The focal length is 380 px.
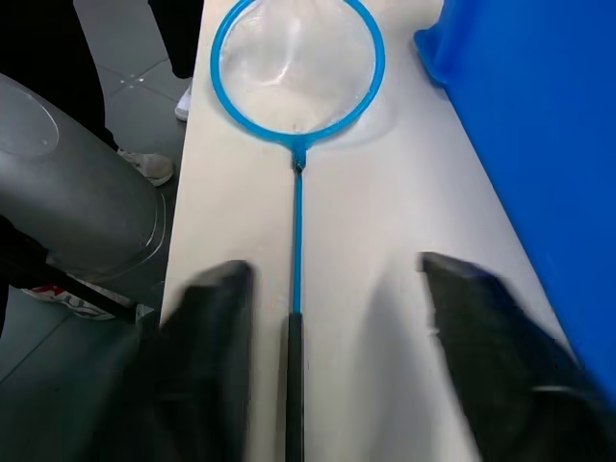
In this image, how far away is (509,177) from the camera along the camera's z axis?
15.0cm

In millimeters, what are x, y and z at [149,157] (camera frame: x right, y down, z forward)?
(-381, -175, 910)

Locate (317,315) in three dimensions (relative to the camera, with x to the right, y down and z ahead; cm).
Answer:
(0.3, 2.9, 12.9)

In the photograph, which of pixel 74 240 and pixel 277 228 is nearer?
pixel 277 228

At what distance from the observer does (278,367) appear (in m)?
0.114

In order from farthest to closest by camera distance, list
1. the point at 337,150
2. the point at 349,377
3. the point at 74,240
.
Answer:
the point at 74,240
the point at 337,150
the point at 349,377

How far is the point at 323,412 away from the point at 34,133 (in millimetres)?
237

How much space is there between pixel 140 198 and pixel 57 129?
0.074 metres

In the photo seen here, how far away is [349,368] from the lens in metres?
0.120

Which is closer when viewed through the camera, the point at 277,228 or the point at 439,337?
the point at 439,337

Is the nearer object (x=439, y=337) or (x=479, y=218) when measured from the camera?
(x=439, y=337)

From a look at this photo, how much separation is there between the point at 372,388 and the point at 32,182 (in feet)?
0.759

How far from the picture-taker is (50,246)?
0.262m

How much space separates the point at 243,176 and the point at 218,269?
0.078 meters

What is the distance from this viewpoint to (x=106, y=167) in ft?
0.895

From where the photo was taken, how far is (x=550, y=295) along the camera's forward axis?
134 mm

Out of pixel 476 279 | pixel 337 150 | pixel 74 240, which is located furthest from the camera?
pixel 74 240

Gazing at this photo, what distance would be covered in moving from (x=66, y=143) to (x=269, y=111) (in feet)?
0.505

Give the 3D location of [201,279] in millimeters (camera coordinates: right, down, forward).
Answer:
(-22, 10, 78)

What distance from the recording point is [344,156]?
0.171 m

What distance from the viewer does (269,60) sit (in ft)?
0.618

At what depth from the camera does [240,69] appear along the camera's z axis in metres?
0.183

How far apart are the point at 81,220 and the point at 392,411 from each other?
0.240 meters
